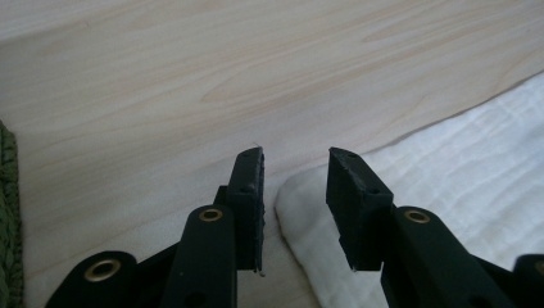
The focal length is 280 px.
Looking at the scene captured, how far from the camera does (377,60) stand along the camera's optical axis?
0.157 m

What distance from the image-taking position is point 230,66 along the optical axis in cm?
15.2

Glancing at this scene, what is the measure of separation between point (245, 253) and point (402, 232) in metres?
0.041

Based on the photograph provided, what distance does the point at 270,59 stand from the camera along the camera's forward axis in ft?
0.509

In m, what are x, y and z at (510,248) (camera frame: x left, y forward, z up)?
(-0.099, 0.115, -0.039)

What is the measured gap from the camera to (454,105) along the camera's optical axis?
14.5 cm

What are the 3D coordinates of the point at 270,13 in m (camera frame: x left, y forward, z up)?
(0.001, 0.171, 0.087)

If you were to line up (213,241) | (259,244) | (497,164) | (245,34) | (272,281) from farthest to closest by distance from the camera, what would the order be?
(245,34) > (497,164) > (272,281) > (259,244) > (213,241)

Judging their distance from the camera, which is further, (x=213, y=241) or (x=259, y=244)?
(x=259, y=244)

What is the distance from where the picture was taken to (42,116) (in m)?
0.137

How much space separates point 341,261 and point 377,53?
0.117 metres

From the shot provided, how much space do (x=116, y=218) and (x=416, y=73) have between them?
0.167 meters

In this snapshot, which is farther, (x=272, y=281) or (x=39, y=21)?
(x=39, y=21)

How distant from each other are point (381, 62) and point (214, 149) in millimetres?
105

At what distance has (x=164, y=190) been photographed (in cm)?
12.2

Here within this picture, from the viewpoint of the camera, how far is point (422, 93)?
0.487 feet

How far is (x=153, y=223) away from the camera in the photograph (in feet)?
0.380
